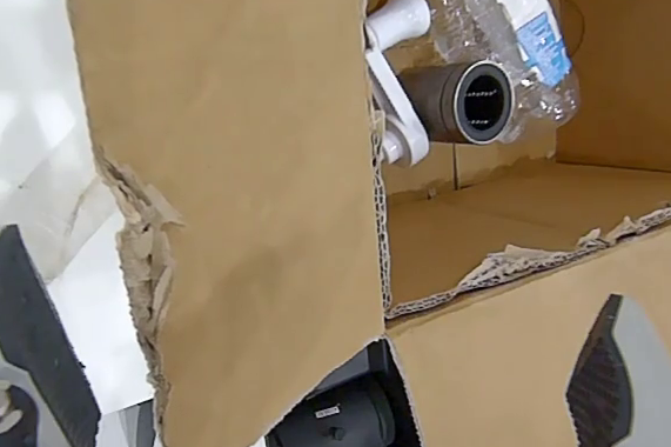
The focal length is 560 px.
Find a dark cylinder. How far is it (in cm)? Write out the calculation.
Position in the image: (464, 104)
Opposite edges: (415, 110), (513, 98)
Apparent size = √((513 − 415)² + (110 − 98)²) = 99 px
Real size ≈ 5.9 cm
Depth = focal length × real size ÷ apparent size = 560 × 5.9 ÷ 99 = 33.4 cm
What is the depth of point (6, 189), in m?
0.301
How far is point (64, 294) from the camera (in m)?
0.327
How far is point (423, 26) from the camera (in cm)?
35.8
